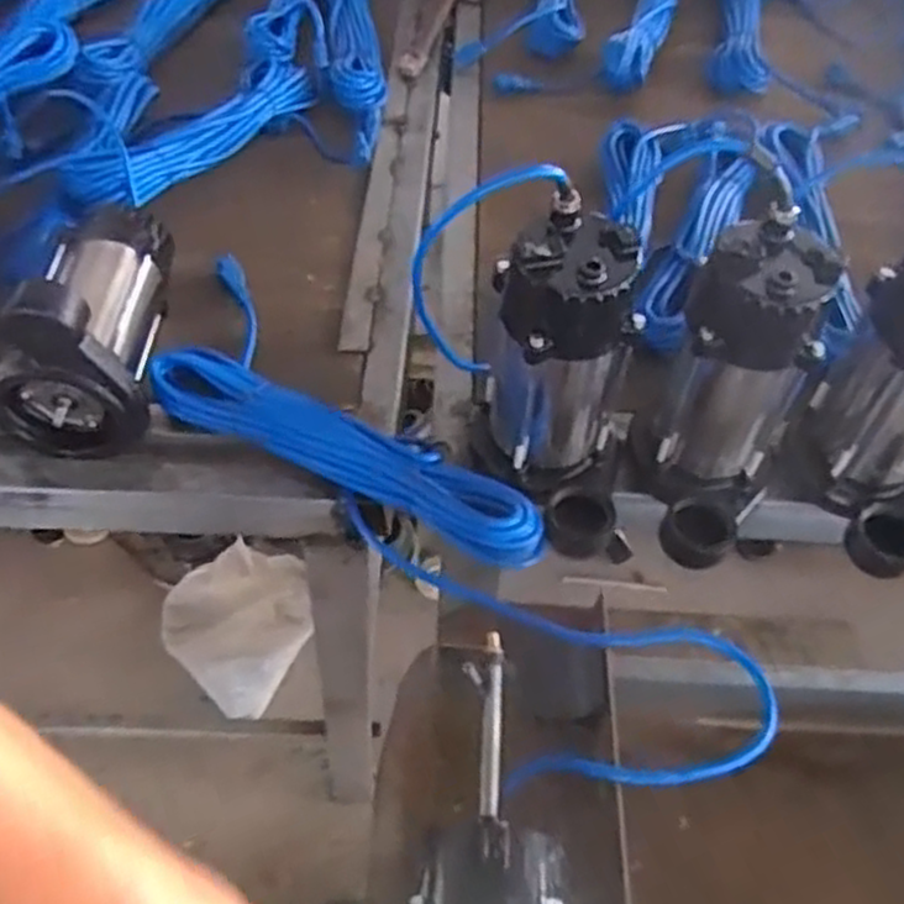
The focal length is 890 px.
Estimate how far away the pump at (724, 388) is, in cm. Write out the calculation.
Edges: (796, 213), (659, 540)
Physical size ≈ 26.0 cm
Size in pixels = √((796 − 659)² + (540 − 213)²) = 355 px
Distance from the camera = focal length × physical size / size in pixels = 890 × 26.0 / 355 = 65.2 cm
